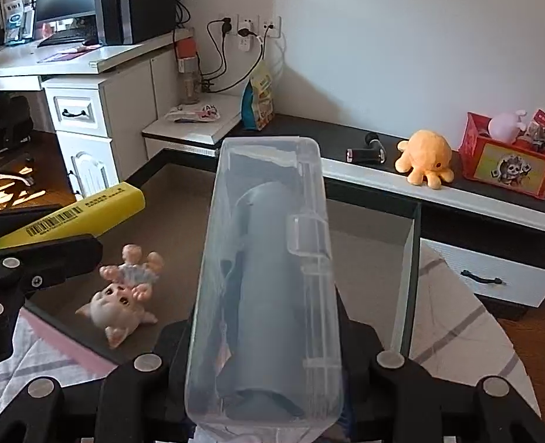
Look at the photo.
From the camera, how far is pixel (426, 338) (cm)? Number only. 27.0
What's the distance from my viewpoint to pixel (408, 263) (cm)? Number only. 30.1
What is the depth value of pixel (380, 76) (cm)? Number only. 118.0
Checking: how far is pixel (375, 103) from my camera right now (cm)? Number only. 124.6
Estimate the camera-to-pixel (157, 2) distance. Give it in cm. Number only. 108.8
